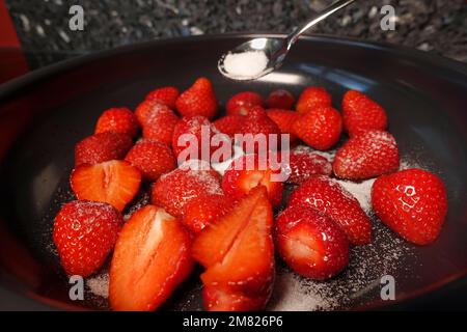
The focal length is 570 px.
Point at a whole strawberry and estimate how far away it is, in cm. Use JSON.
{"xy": [334, 206], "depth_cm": 24.3}
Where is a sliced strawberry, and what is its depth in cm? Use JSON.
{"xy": [240, 248], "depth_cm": 20.6}
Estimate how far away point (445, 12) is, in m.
0.353
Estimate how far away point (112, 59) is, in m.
0.345
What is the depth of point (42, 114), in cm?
30.9
